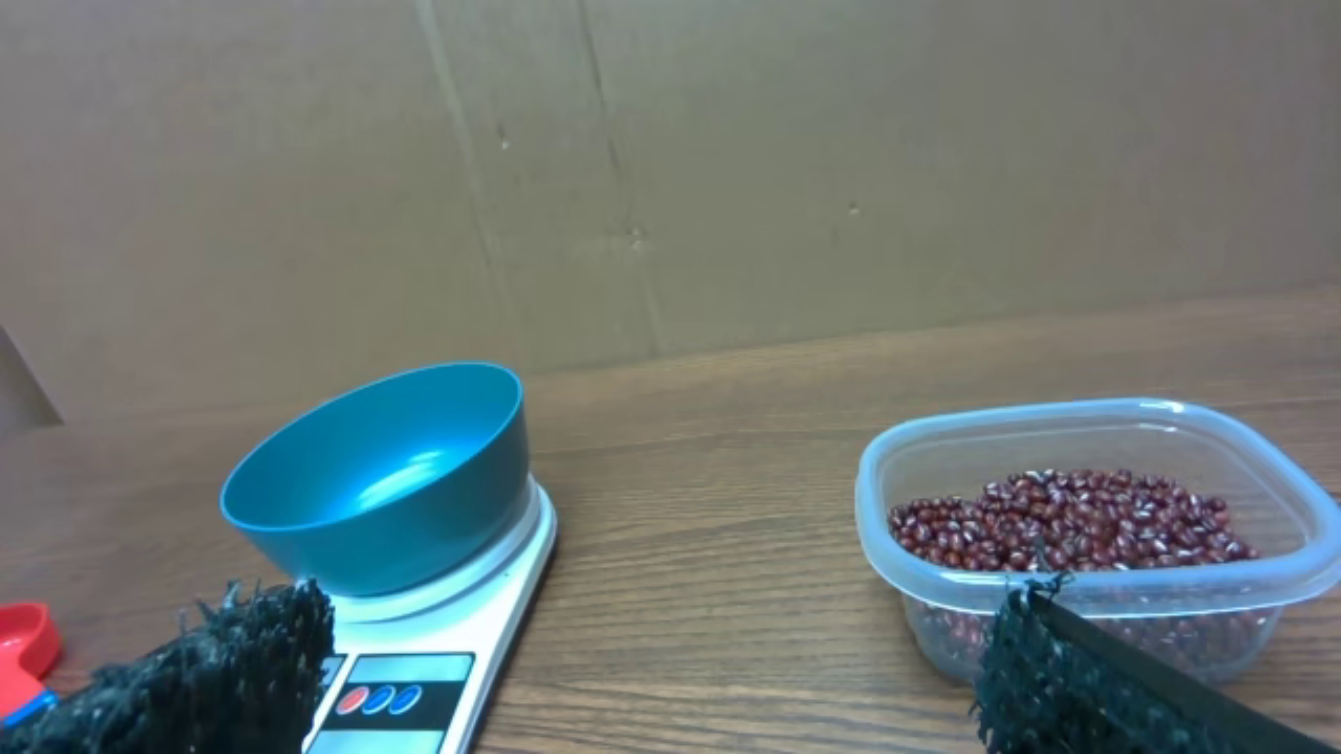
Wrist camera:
With x increasing rightward, is the step dx from the blue bowl at (384,526) to the image centre positive?
Answer:
Yes.
If the arm reached for the image centre instead of the white scale at (426,639), which way would it need to shift to reach the white scale at (426,639), right or left?
Answer:
Left.
Would it be wrong to say the part of the white scale at (426,639) is in the left half of the picture?
Answer:
No.
